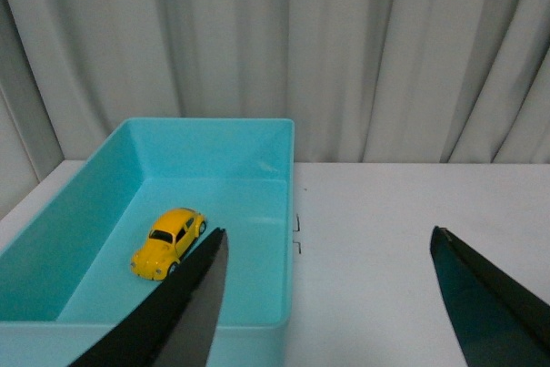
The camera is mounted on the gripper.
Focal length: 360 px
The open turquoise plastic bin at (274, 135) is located 42.1 cm from the end effector's fingertips.
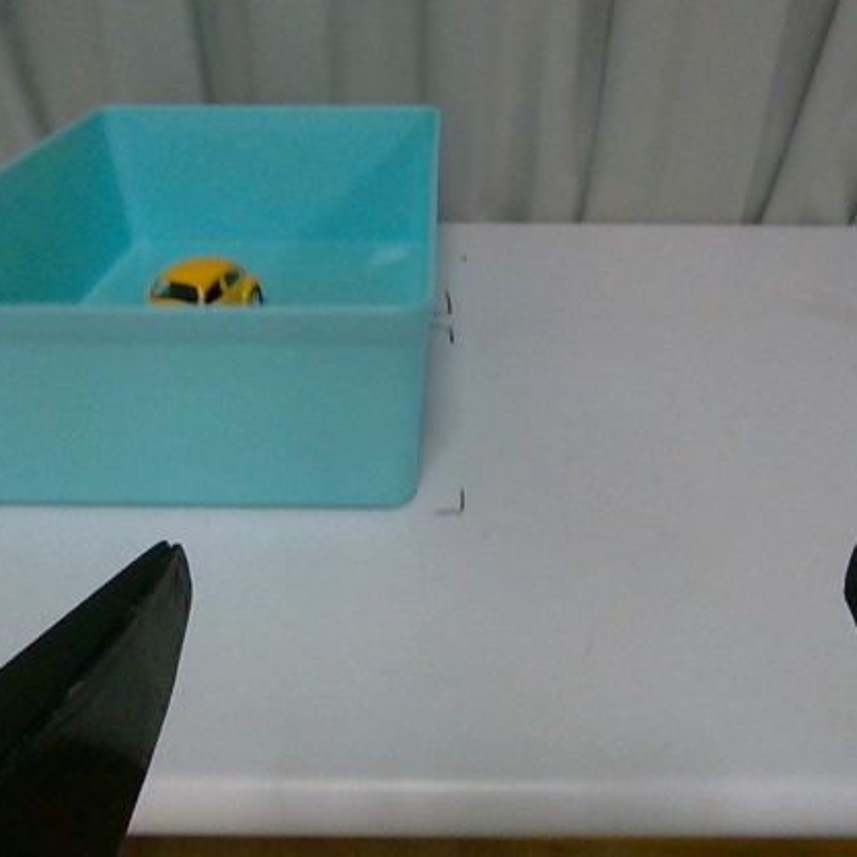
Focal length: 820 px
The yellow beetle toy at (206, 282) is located 42.9 cm from the end effector's fingertips.
